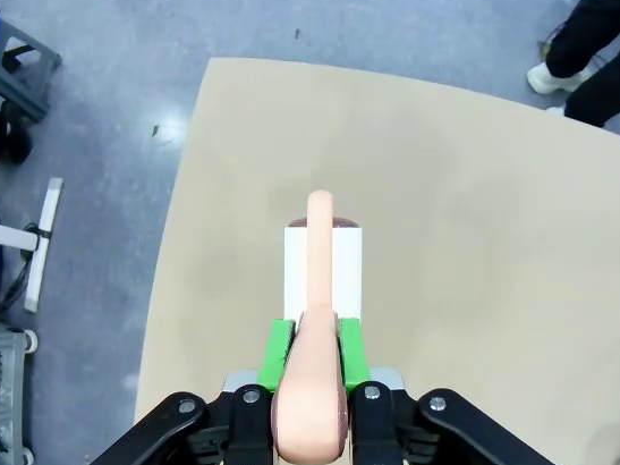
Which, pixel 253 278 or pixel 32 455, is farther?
pixel 32 455

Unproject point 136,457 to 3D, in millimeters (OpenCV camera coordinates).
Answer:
(-44, 57, 87)

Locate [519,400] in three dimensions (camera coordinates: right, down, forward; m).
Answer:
(0.203, 0.162, 0.340)

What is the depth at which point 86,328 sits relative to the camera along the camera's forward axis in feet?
4.080

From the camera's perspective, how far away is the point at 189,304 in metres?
0.372

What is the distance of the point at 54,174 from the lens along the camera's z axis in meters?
1.349

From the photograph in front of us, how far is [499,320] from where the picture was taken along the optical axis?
0.354 meters

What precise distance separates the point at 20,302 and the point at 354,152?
1.473 metres

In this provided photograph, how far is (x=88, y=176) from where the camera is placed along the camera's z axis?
1334 mm

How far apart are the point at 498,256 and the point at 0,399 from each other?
4.919 feet

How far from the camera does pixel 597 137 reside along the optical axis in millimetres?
377

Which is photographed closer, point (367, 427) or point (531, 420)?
point (367, 427)

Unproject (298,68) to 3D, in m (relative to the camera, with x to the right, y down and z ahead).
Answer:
(-0.012, -0.171, 0.407)

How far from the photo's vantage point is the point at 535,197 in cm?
37.1

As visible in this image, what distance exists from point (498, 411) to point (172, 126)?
1.310 metres

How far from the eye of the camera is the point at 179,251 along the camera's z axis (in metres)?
0.381

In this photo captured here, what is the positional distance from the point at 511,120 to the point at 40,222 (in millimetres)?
1509

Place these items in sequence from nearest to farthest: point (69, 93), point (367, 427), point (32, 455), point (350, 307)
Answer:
1. point (367, 427)
2. point (350, 307)
3. point (32, 455)
4. point (69, 93)

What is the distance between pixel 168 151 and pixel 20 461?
125.3 centimetres

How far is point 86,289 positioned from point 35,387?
0.456 metres

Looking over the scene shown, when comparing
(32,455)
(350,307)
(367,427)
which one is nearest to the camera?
(367,427)

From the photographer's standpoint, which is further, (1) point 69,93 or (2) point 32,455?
(1) point 69,93

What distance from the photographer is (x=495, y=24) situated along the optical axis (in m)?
1.354
